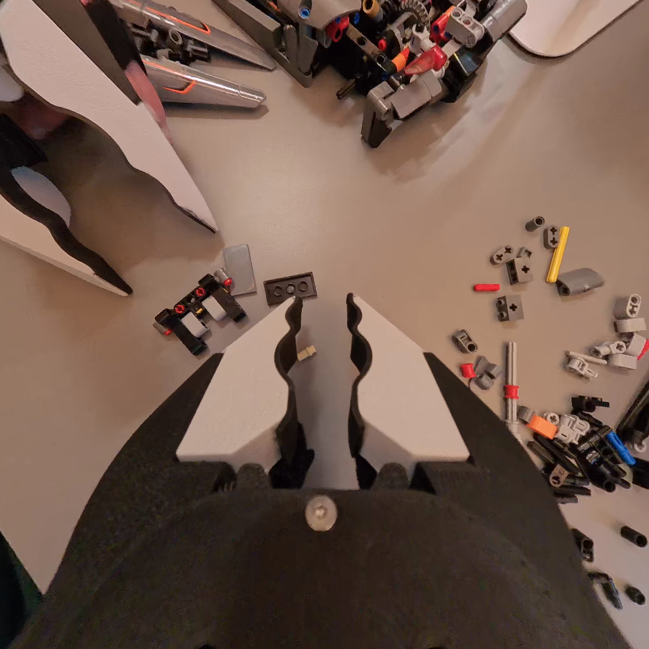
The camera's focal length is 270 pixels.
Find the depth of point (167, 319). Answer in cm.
16
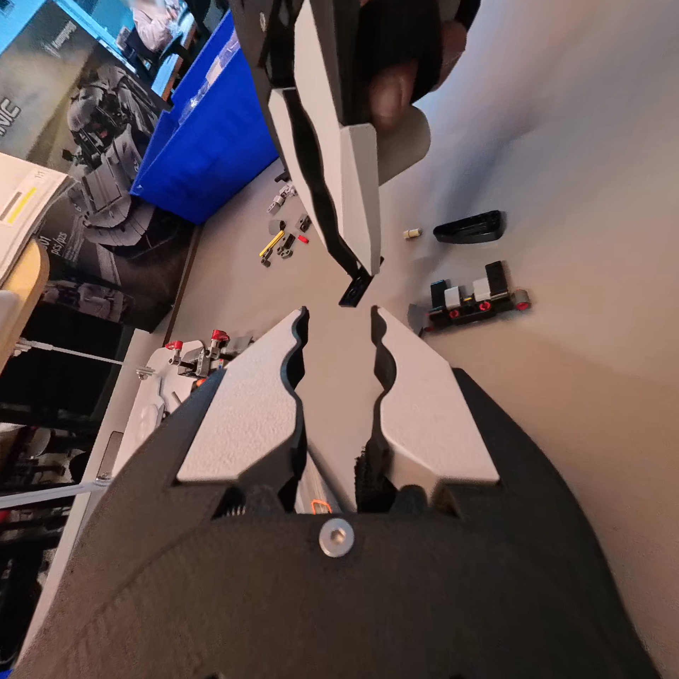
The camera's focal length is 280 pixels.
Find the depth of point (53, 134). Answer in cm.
37
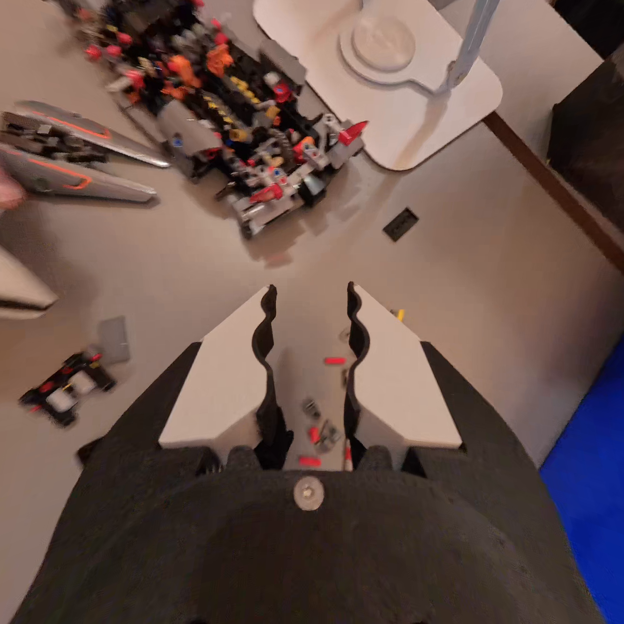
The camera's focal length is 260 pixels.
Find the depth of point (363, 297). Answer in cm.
12
